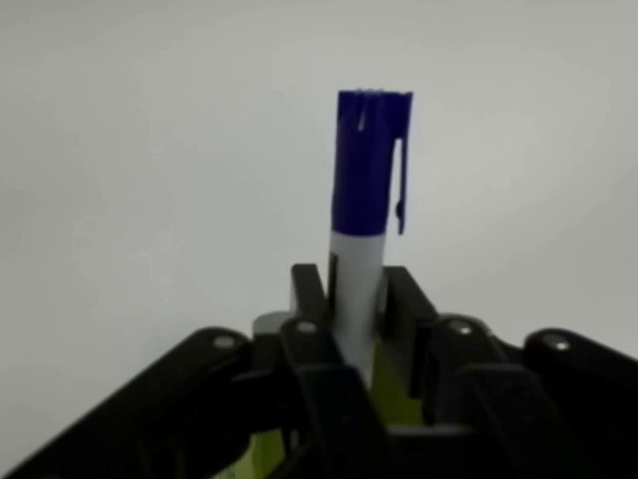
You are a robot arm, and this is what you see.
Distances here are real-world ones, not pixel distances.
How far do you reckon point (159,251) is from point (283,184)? Just about 74 millimeters.
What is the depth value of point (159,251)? I'd say 257 millimeters.
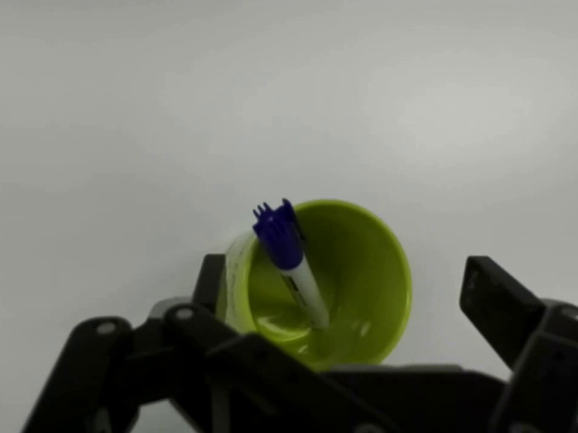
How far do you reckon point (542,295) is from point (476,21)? Just about 227 millimeters.
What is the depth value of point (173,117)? I'd say 289 millimeters.
